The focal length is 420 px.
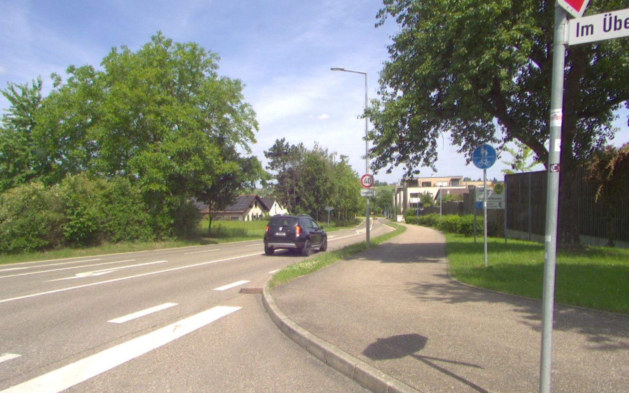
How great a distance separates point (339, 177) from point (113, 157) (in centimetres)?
5647

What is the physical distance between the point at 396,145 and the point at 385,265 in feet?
12.9

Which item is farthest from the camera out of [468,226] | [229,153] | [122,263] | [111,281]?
[229,153]

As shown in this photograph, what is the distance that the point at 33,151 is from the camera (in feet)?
80.9

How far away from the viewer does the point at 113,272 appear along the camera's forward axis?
10.9m

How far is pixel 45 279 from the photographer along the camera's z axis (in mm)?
9441

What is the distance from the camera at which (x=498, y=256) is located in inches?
467

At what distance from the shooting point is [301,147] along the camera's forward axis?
76.1 metres

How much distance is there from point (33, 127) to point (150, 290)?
21.8m

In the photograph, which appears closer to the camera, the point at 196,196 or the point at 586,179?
the point at 586,179

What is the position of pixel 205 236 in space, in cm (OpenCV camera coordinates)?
(-753, 266, 2828)

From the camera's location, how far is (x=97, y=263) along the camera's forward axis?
12982 mm

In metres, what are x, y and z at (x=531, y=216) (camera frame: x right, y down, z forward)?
(11.20, 1.01, 22.04)

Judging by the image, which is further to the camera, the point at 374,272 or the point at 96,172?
the point at 96,172

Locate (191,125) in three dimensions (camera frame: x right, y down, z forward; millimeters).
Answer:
(-7842, -4328, 26306)

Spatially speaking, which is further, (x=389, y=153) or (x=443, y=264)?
(x=389, y=153)

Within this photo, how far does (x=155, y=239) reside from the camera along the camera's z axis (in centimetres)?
2195

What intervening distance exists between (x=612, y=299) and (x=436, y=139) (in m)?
8.86

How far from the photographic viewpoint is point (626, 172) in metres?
15.3

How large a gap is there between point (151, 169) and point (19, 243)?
7.54 m

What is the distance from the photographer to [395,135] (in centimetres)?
1191

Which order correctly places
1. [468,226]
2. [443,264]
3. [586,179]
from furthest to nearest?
1. [468,226]
2. [586,179]
3. [443,264]

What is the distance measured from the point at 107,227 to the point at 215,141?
32.7 feet
